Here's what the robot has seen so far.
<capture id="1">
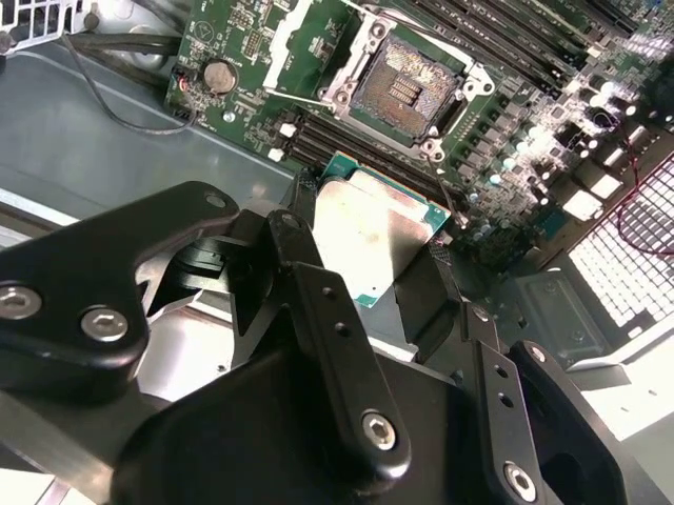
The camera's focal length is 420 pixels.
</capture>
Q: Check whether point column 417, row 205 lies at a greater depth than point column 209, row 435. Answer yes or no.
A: yes
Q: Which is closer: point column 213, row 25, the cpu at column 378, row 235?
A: cpu at column 378, row 235
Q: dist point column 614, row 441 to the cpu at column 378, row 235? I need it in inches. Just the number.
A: 3.5
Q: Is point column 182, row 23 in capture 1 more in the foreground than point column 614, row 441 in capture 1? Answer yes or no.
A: no
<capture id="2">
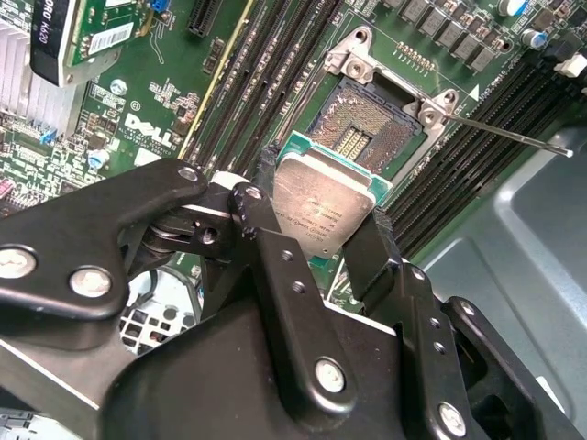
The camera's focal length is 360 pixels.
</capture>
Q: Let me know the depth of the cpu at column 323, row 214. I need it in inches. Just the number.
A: 5.8
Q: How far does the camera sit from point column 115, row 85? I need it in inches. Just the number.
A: 7.2
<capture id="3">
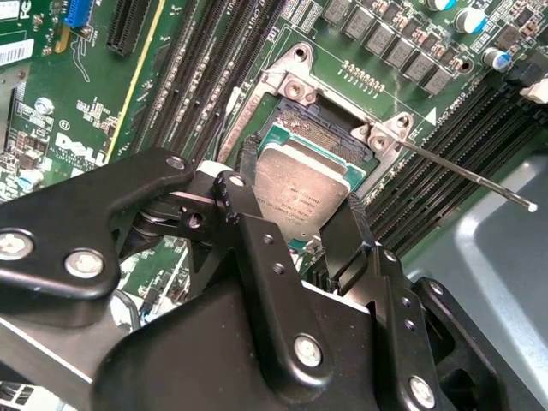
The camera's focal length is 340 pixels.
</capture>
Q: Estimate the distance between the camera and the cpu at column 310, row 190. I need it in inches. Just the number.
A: 5.6
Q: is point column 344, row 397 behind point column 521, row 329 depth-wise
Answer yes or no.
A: no
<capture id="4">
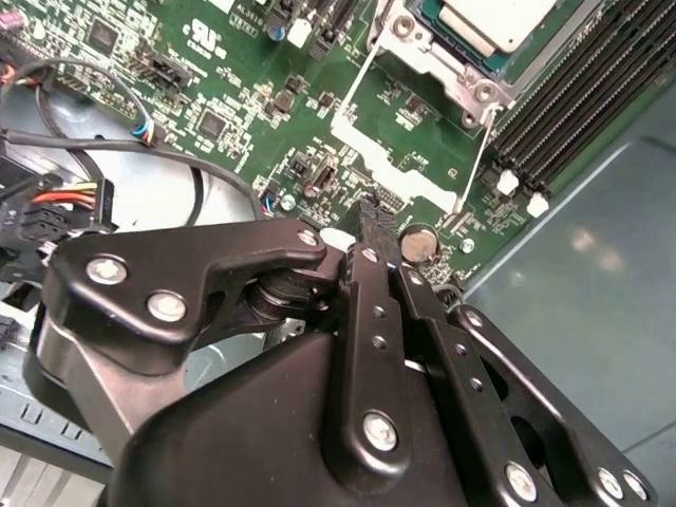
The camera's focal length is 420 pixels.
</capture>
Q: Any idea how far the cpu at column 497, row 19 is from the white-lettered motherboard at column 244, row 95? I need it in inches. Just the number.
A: 4.5
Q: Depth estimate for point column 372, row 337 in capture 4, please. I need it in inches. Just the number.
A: 3.3
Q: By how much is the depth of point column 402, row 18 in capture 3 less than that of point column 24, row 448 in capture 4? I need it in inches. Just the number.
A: 2.7
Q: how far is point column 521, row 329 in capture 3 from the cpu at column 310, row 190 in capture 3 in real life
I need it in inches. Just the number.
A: 4.0
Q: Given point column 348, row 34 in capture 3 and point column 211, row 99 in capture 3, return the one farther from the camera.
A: point column 211, row 99 in capture 3
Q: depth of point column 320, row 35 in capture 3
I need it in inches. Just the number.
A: 5.4
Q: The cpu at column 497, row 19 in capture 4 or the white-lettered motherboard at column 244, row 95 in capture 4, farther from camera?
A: white-lettered motherboard
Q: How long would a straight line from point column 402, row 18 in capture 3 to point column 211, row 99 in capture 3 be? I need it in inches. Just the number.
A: 3.4
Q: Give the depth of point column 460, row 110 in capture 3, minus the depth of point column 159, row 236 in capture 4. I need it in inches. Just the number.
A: 2.6
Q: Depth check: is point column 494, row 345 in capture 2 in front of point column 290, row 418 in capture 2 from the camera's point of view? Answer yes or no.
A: no
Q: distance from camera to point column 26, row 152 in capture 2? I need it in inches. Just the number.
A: 8.2
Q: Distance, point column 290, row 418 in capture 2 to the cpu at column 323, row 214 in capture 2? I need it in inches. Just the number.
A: 3.7
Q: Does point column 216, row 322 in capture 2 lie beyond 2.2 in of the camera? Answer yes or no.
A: yes
